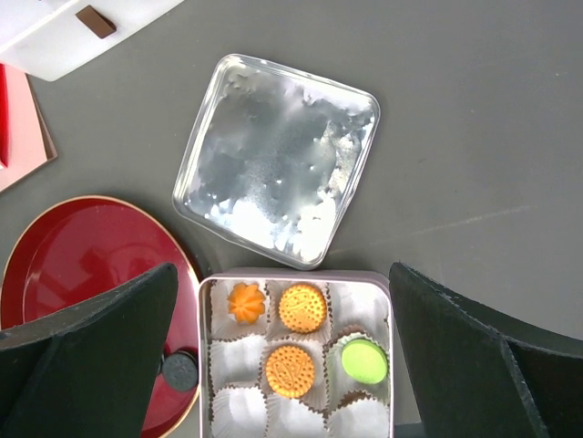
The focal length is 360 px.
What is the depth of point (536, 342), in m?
0.071
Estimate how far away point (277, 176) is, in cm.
37.6
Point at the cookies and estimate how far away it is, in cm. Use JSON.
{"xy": [291, 368], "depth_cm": 34.5}
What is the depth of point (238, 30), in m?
0.387
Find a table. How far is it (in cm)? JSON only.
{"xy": [475, 138], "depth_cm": 32.6}
